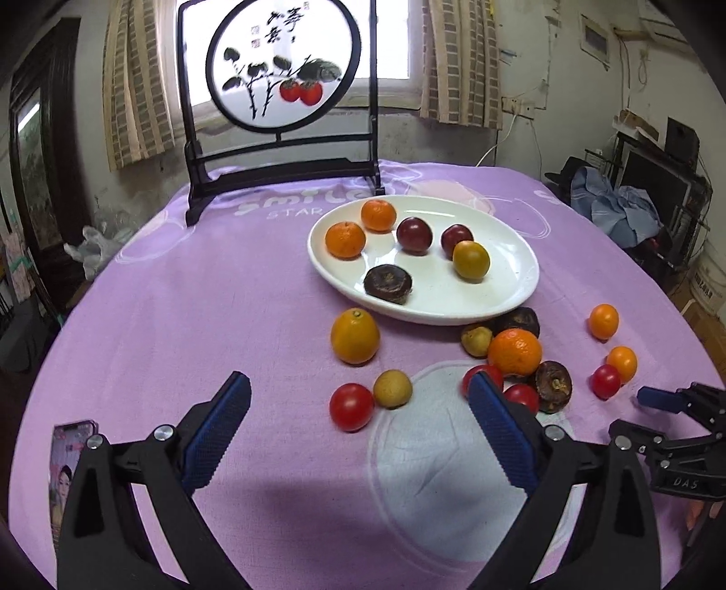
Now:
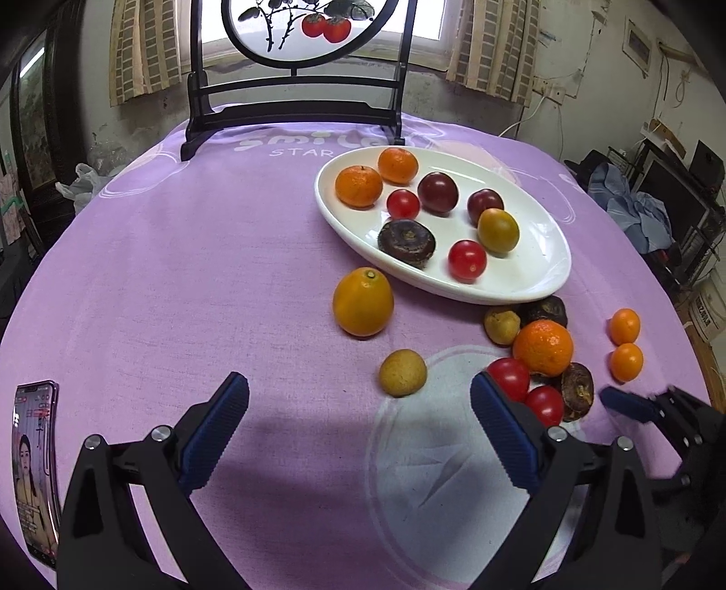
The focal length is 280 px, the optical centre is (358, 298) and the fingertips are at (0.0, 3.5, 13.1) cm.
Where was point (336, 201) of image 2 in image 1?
[327, 255]
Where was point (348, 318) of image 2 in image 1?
[343, 350]
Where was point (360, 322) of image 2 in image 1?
[353, 351]
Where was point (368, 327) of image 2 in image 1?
[360, 356]
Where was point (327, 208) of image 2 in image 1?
[319, 263]
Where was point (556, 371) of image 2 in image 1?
[526, 369]
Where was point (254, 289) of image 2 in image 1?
[266, 335]
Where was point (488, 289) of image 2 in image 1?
[462, 311]
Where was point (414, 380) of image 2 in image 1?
[401, 392]
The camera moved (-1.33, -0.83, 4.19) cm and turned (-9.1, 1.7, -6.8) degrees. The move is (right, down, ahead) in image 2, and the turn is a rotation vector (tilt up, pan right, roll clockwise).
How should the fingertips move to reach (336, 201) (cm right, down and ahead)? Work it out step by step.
In image 1: (327, 255)
Lens distortion: too large to triangulate
Estimated depth ≈ 24.7 cm
Right of the camera ≈ -2.0 cm
Down from the camera ≈ -9.0 cm
From the fingertips = (right, down, depth) − fingertips = (-2.0, -9.0, 24.7) − (0.0, 3.5, 13.1) = (-2.0, -12.5, 11.6) cm
If I closed now, would that point be between the fingertips? no
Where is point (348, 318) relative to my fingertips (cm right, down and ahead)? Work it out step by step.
In image 1: (343, 350)
Lens distortion: small
Corrected for the turn = (343, 350) rotated by (9.1, -1.7, 6.8) degrees = (332, 303)
Parallax in x = 332 − 348 = -16 px
Pixels from centre = 332 − 358 = -26 px
Depth = (focal length × move right − pixels from centre × move ahead) ÷ parallax = (280 × (-1.33) − (-26) × 4.19) ÷ (-16) = (-372.4 − (-108.94)) ÷ (-16) = -263.46 ÷ (-16) = 16.5 cm
Right of the camera = (x − centre x) × depth ÷ focal length = (348 − 358) × 16.5 ÷ 280 = -0.6 cm
Down from the camera = (y − centre y) × depth ÷ focal length = (318 − 298) × 16.5 ÷ 280 = 1.2 cm
From the fingertips = (right, down, depth) − fingertips = (-0.6, 1.2, 16.5) − (0.0, 3.5, 13.1) = (-0.6, -2.3, 3.4) cm
If I closed now, would that point be between the fingertips? no
